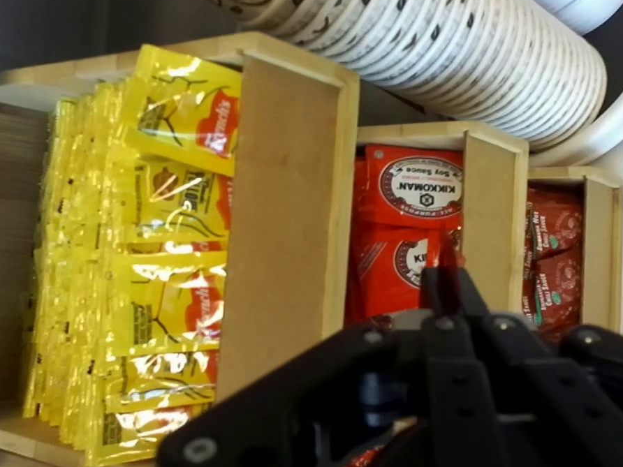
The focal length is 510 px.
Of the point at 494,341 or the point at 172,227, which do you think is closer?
the point at 494,341

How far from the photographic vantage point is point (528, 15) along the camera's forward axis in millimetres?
303

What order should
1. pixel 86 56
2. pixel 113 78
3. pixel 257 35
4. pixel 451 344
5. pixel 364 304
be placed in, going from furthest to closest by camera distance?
pixel 86 56 → pixel 364 304 → pixel 113 78 → pixel 257 35 → pixel 451 344

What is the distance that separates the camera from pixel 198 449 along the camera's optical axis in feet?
0.283

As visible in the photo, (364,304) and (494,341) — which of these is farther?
(364,304)

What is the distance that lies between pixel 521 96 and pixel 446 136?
9.2 cm

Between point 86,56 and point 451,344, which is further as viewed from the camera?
point 86,56

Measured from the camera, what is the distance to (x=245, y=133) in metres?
0.186

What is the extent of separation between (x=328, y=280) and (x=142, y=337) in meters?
0.074

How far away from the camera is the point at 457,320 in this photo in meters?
0.126

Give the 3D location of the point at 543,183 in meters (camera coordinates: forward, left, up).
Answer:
(0.364, -0.169, 0.036)

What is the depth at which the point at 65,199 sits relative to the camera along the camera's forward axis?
0.239 meters

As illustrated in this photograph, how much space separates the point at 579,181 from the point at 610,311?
97 mm

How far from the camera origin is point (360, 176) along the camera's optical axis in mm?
289

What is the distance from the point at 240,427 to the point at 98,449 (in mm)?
133

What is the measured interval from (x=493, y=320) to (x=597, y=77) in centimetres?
30.8

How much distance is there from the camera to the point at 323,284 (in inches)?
7.90

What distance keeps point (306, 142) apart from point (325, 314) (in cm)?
6.7

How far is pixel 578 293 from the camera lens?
337mm

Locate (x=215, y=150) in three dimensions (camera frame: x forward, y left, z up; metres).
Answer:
(0.198, 0.036, 0.031)

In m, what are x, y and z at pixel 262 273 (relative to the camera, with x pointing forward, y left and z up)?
(0.187, 0.017, -0.015)

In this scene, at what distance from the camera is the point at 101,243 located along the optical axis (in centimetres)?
21.3

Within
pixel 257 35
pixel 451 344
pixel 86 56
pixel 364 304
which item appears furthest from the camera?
pixel 86 56
